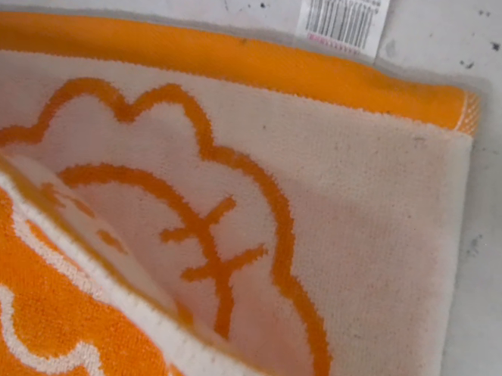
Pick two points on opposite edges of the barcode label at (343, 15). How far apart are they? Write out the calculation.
Real size ≈ 3.0 cm
Edges: (301, 5), (384, 26)
Size in pixels = √((384 - 301)² + (26 - 5)²) = 86 px
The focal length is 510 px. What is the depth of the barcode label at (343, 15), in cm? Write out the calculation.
Depth = focal length · real size / size in pixels = 510 · 3.0 / 86 = 17.8 cm
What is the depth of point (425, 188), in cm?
16.7
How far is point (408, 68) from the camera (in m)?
0.170
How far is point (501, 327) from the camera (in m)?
0.161
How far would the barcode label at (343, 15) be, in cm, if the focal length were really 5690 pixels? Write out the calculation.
Depth = focal length · real size / size in pixels = 5690 · 3.0 / 86 = 198.5 cm
